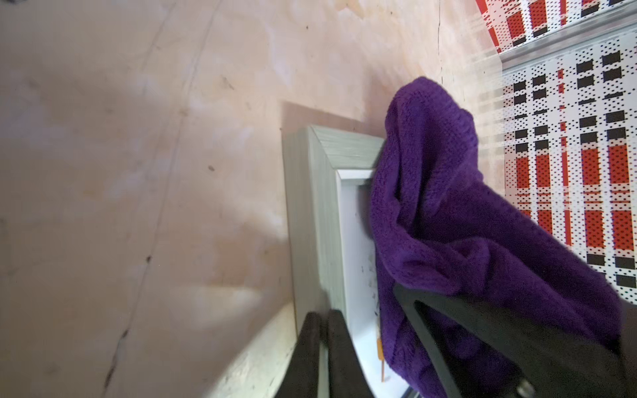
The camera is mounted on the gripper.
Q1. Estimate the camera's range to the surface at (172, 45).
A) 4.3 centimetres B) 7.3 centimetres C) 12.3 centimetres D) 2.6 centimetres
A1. B

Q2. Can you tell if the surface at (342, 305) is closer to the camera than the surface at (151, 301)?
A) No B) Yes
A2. A

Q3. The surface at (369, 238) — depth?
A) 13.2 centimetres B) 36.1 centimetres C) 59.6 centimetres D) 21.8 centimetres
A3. A

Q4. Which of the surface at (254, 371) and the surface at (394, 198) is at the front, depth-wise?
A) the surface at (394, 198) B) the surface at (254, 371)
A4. B

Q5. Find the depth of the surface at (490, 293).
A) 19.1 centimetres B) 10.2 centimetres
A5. B

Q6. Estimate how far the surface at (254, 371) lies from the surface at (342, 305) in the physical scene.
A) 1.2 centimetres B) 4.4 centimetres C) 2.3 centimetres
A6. B

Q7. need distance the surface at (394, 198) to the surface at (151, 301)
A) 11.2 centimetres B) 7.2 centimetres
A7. A

